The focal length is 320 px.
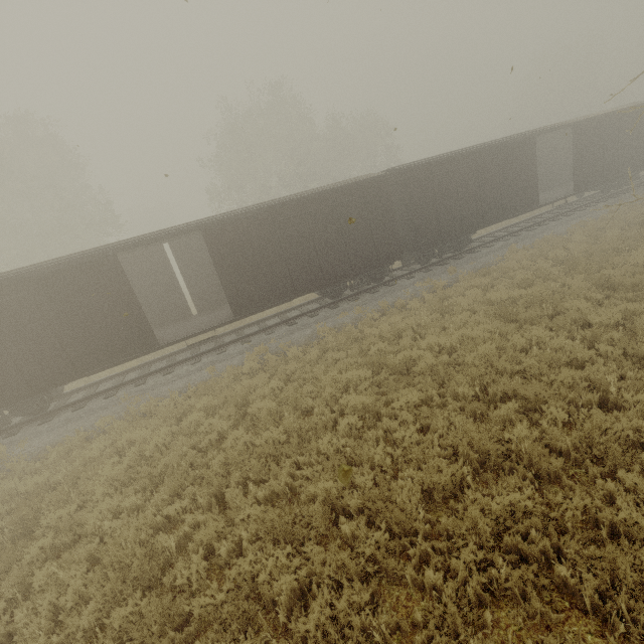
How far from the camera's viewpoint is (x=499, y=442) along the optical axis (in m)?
5.66

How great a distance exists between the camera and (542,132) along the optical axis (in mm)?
15977

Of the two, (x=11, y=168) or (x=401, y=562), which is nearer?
(x=401, y=562)

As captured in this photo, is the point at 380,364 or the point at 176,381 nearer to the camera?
the point at 380,364

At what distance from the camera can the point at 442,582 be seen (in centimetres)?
388

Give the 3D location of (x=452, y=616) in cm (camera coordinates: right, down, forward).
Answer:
(142, 322, 352)

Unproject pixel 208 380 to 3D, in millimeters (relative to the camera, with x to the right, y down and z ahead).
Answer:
(-3881, 2018, 11039)

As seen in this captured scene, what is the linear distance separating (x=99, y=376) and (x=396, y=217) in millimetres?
16254

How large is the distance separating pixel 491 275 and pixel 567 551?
11859 mm

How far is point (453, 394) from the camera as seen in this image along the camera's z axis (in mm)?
7309

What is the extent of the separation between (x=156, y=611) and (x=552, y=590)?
500 centimetres

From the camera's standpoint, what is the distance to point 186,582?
475 centimetres

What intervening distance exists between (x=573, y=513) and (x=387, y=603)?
8.65 ft

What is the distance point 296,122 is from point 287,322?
25009 millimetres

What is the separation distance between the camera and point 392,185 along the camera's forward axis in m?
15.0

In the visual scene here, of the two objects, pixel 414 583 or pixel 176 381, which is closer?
pixel 414 583

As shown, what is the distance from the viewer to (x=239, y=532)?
5.29 meters

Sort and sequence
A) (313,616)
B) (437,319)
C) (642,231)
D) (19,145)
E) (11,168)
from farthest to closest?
(19,145)
(11,168)
(642,231)
(437,319)
(313,616)

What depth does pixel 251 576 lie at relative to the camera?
4602mm

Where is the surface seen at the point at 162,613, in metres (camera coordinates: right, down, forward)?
(-2.18, 3.98, 4.40)

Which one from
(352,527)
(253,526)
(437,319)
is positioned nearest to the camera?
(352,527)
